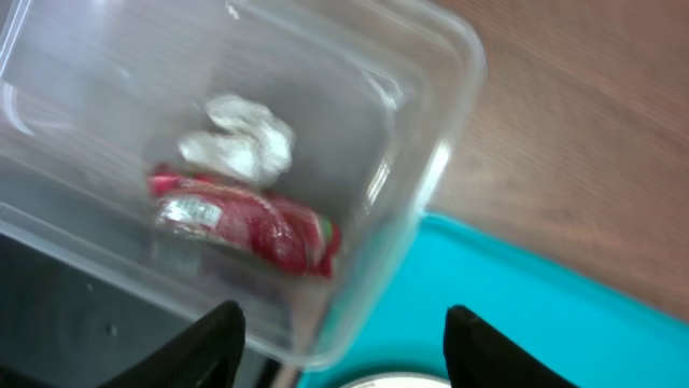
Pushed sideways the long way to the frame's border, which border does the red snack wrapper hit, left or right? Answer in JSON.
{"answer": "right"}
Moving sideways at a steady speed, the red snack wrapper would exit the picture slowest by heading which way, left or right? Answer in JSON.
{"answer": "right"}
